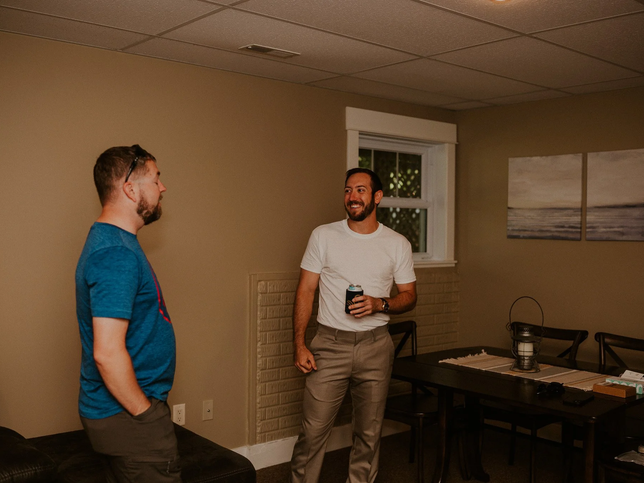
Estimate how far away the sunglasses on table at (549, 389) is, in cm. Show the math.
Edge pixels: (536, 390), (565, 388)
Actual span ~ 13.4 cm
Apparent span = sqrt((565 - 536)**2 + (390 - 388)**2) = 29 px
Focal length ~ 610 px
Depth = focal length * actual span / apparent span = 610 * 13.4 / 29 = 281.9 cm
